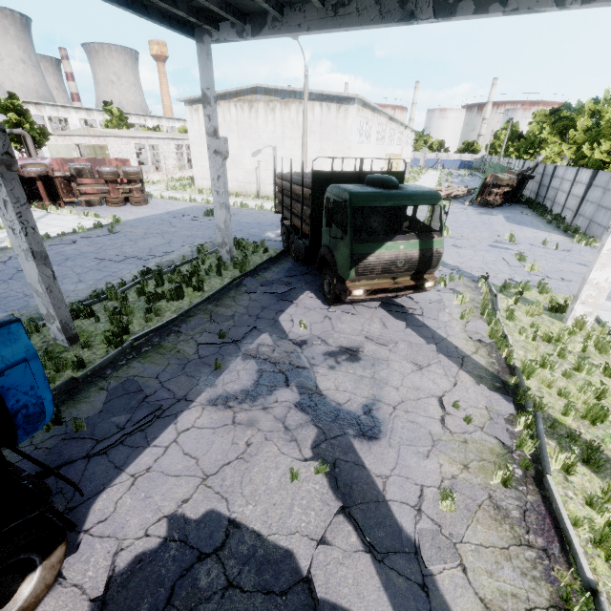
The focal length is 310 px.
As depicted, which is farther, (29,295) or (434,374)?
(29,295)

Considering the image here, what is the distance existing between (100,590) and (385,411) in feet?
16.0

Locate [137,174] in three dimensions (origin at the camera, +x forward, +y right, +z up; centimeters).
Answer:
(2330, -1278, 1001)

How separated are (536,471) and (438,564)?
2.56m

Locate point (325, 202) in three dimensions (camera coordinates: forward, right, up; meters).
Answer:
(9.19, 0.59, 3.09)

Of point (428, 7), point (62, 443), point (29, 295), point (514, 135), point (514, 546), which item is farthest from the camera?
point (514, 135)

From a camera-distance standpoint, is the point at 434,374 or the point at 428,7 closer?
the point at 434,374

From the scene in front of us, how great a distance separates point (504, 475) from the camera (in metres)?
4.79

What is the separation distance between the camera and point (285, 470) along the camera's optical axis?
4910mm

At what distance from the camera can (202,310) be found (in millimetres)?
9594

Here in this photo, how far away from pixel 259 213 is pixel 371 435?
20.5 meters

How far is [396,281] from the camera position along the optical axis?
28.7 feet

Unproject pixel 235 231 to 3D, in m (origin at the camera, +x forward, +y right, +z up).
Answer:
(18.27, -4.20, 4.42)

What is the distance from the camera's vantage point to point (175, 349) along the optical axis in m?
7.76

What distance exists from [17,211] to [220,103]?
87.5ft

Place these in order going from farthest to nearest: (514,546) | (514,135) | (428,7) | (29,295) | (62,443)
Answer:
(514,135) > (29,295) > (428,7) > (62,443) > (514,546)

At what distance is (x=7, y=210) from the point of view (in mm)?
6266

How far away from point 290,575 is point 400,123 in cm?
5330

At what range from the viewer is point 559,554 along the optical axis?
13.3 feet

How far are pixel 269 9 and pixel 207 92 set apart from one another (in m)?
3.43

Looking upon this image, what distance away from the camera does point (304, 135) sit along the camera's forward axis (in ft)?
67.1

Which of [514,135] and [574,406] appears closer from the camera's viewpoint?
[574,406]

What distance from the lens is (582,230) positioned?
20.5 m
